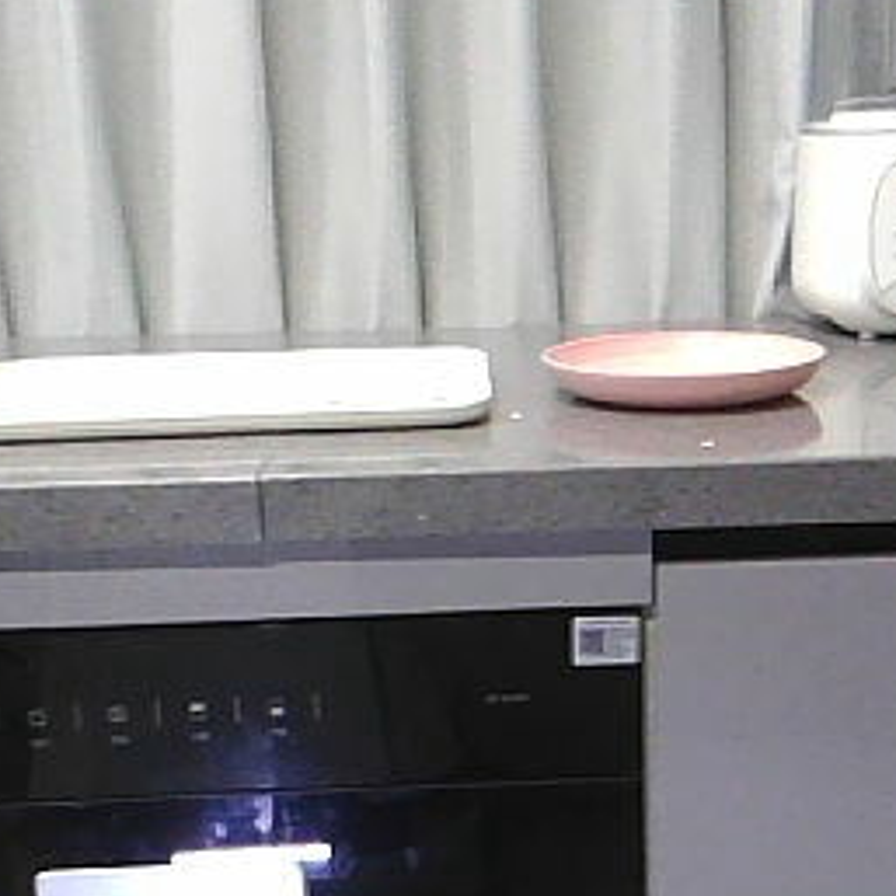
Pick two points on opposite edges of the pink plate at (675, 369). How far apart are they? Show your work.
True span ≈ 17.9 cm
Edge pixels: (549, 369), (817, 369)
Span in pixels = 817 - 549 = 268 px
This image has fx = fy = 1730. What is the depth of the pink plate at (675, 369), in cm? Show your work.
Distance = focal length · true span / span in pixels = 1730 · 17.9 / 268 = 115.5 cm
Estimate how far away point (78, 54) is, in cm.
149.2
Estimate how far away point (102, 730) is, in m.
1.035
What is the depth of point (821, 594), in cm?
102.7
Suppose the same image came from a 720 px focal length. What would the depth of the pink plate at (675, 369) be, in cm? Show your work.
Distance = focal length · true span / span in pixels = 720 · 17.9 / 268 = 48.1 cm
